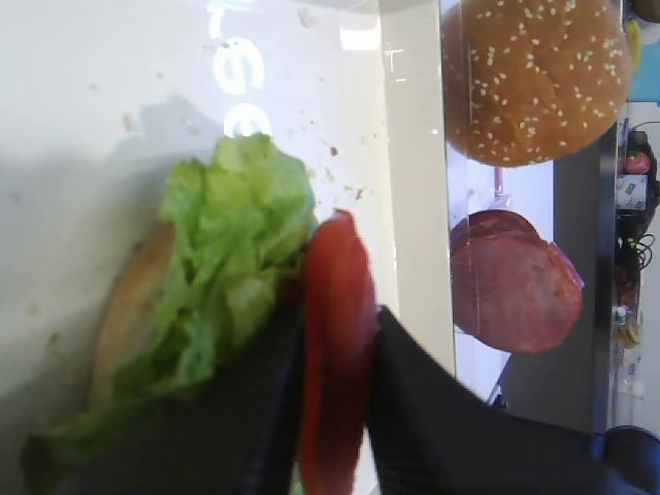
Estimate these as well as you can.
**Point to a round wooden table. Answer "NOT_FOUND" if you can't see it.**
NOT_FOUND

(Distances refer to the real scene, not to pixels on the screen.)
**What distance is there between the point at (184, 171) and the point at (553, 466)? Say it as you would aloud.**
Eighty-six millimetres.

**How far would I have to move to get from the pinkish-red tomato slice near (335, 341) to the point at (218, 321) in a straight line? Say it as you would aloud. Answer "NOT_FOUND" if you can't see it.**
Twenty-three millimetres.

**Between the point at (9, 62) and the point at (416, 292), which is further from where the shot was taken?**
The point at (416, 292).

